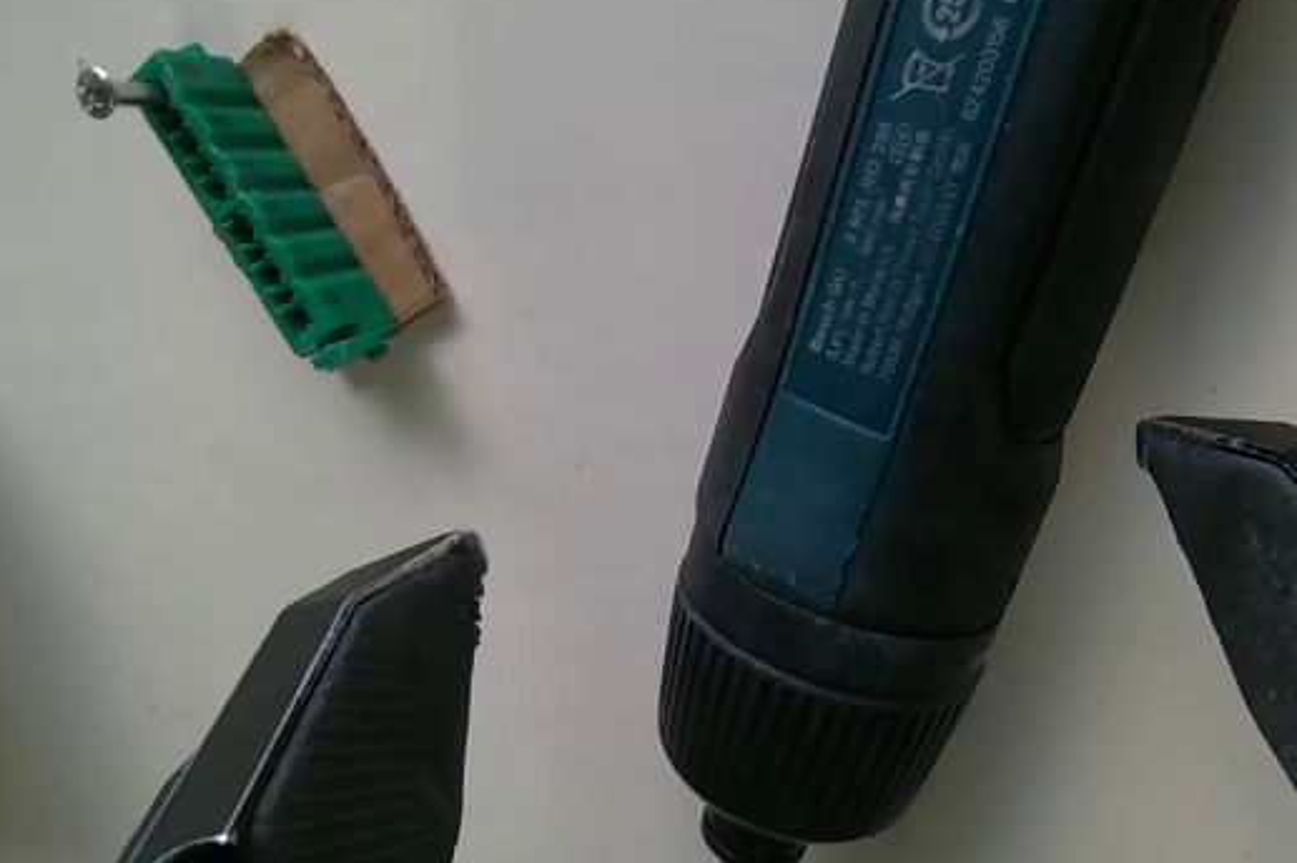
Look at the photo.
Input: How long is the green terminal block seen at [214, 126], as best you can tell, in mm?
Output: 44 millimetres
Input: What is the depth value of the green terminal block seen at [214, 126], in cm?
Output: 12.3 centimetres
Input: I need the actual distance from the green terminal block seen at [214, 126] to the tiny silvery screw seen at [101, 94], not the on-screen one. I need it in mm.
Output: 14 millimetres
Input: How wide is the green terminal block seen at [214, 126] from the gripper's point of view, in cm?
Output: 1.4 centimetres
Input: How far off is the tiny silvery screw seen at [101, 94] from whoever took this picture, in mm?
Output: 120 millimetres
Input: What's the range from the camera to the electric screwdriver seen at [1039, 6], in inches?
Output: 3.2 inches
